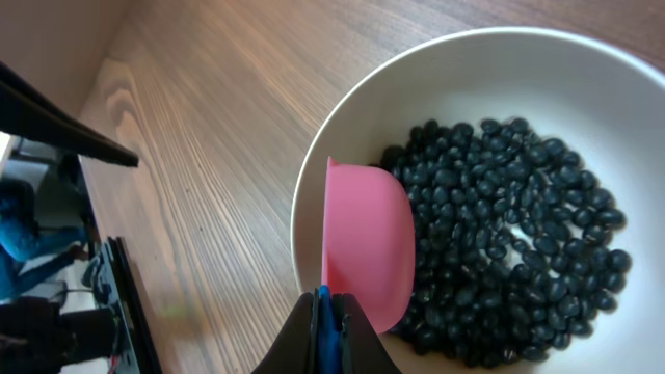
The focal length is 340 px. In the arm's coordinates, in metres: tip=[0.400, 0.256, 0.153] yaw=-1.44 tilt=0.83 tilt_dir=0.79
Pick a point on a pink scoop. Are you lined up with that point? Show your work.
Pink scoop: at (368, 221)
Going straight down, the gripper lands at: (377, 298)
Error right in the image ~ -0.001 m
Error up in the image ~ 0.026 m
Image right, in the arm's axes = (cos(yaw), sin(yaw)) = (cos(-1.44), sin(-1.44)) = (0.130, -0.991)
Image up, in the arm's axes = (-sin(yaw), cos(yaw)) = (0.991, 0.130)
Move = error right * image right + error up * image up = -0.001 * (0.130, -0.991) + 0.026 * (0.991, 0.130) = (0.026, 0.004) m
New position = tip + move = (0.400, 0.256) + (0.026, 0.004) = (0.426, 0.260) m
Distance to move = sqrt(0.026**2 + 0.004**2) = 0.026 m
Lined up (within 0.02 m)? 0.026 >= 0.02, so no
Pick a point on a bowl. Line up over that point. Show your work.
Bowl: at (546, 76)
Going straight down, the gripper lands at: (377, 298)
Error right in the image ~ 0.060 m
Error up in the image ~ 0.092 m
Image right, in the arm's axes = (cos(yaw), sin(yaw)) = (cos(-1.44), sin(-1.44)) = (0.130, -0.991)
Image up, in the arm's axes = (-sin(yaw), cos(yaw)) = (0.991, 0.130)
Move = error right * image right + error up * image up = 0.060 * (0.130, -0.991) + 0.092 * (0.991, 0.130) = (0.099, -0.048) m
New position = tip + move = (0.400, 0.256) + (0.099, -0.048) = (0.499, 0.208) m
Distance to move = sqrt(0.099**2 + (-0.048)**2) = 0.110 m
Lined up already (within 0.02 m)? 0.110 >= 0.02, so no
